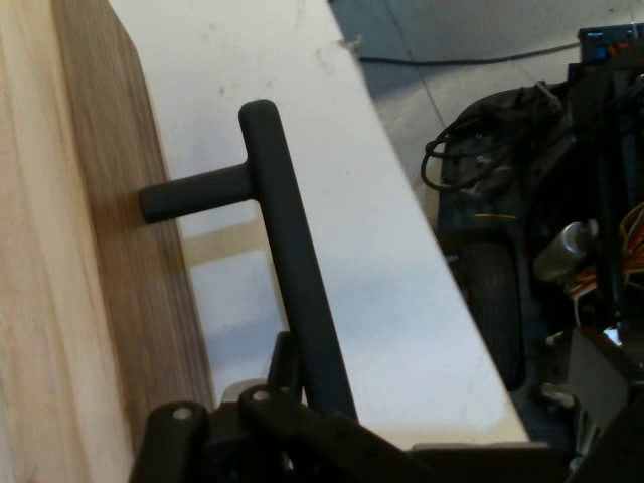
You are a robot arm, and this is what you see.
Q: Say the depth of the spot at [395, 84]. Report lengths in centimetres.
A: 109.2 cm
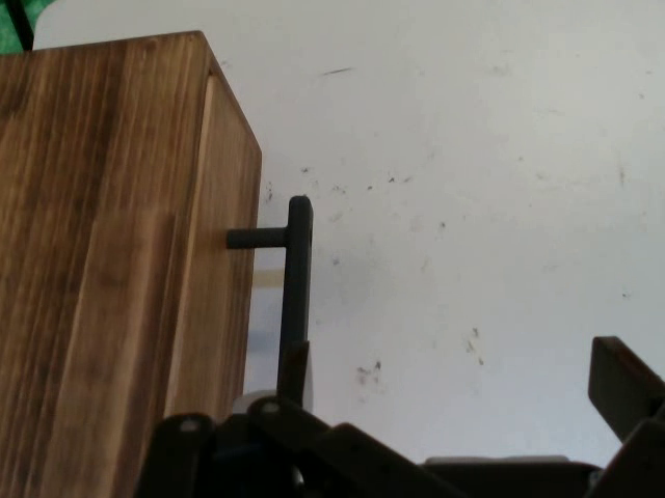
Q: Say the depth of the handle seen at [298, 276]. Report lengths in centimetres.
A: 39.0 cm
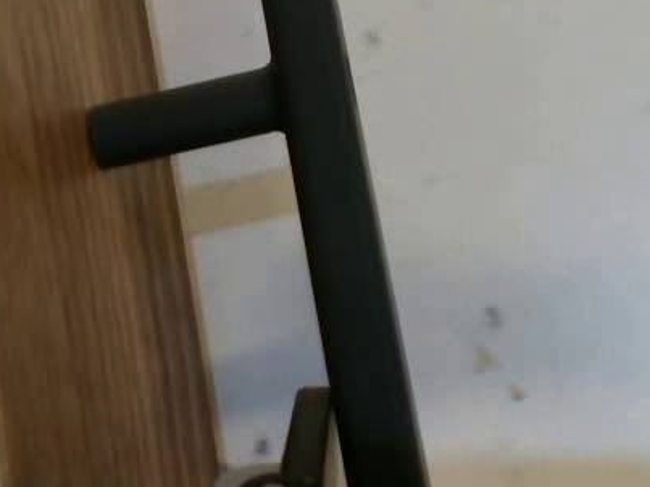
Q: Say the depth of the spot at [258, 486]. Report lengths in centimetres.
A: 13.3 cm
